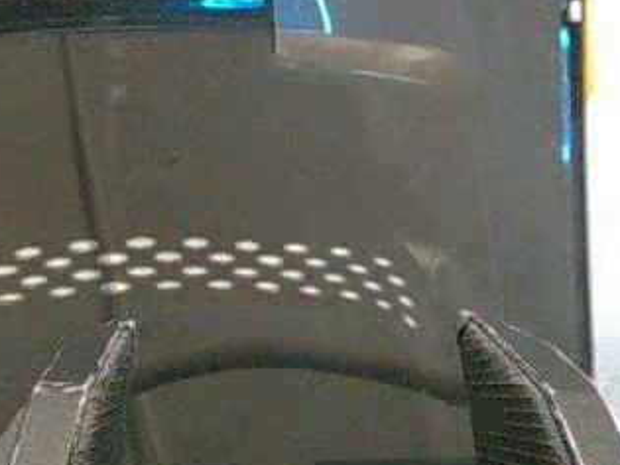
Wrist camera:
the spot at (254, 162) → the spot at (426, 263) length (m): 0.093
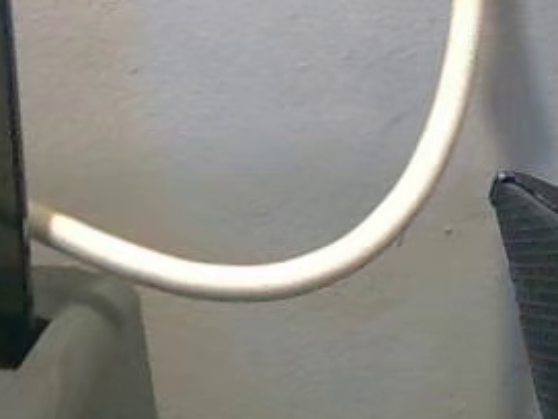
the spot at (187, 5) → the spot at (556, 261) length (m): 0.475
